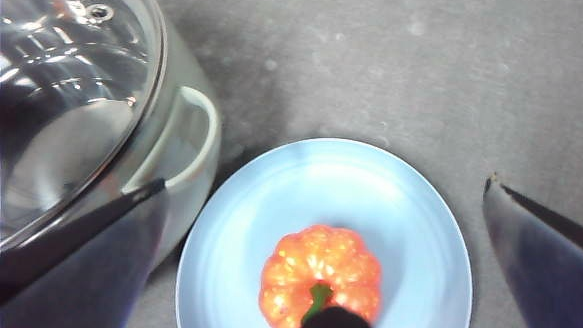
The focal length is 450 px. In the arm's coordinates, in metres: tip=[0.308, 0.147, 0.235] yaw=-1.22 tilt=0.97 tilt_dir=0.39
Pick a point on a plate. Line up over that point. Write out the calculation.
Plate: pixel (400, 196)
Going straight down, the gripper lands at: (339, 303)
Offset right in the image ≈ 0.047 m
Offset up in the image ≈ 0.084 m
Image right, in the arm's axes = (cos(yaw), sin(yaw)) = (cos(-1.22), sin(-1.22)) = (0.344, -0.939)
Image up, in the arm's axes = (-sin(yaw), cos(yaw)) = (0.939, 0.344)
Move = offset right × image right + offset up × image up = 0.047 × (0.344, -0.939) + 0.084 × (0.939, 0.344) = (0.095, -0.015) m
New position = tip + move = (0.308, 0.147) + (0.095, -0.015) = (0.403, 0.132) m
Length of the move = √(0.095² + (-0.015)²) = 0.096 m
Lined up to begin with (within 0.02 m)? 0.096 ≥ 0.02, so no
